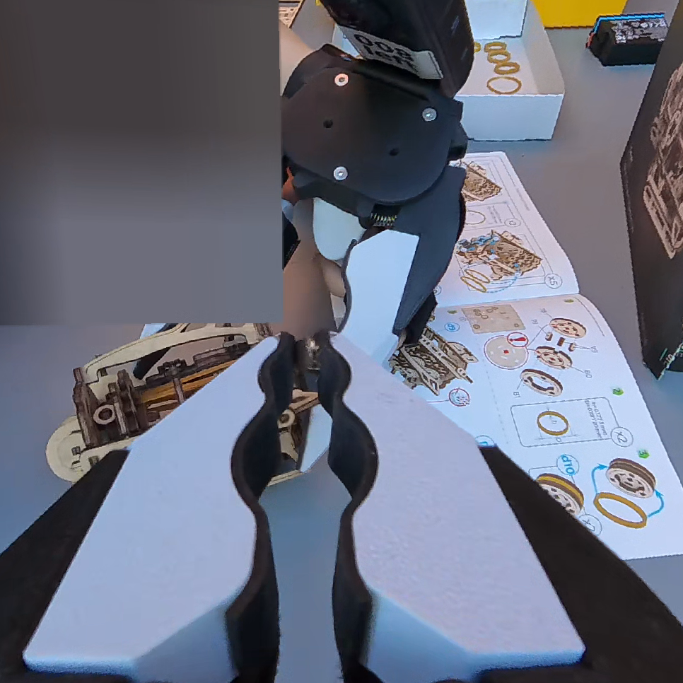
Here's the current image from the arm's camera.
**Question:** Pick the farther one: the point at x=638, y=30 or the point at x=486, y=535.
**Answer:** point at x=638, y=30

**Question:** From the camera's point of view, how much farther is the point at x=616, y=162 than the model located at x=148, y=389 in centimeters? Number only.
**Answer:** 21.2

**Question:** Tell me how far into the scene the point at x=379, y=73 sits, measured from the camera. Measure in centimeters. Number only.
**Answer:** 24.6

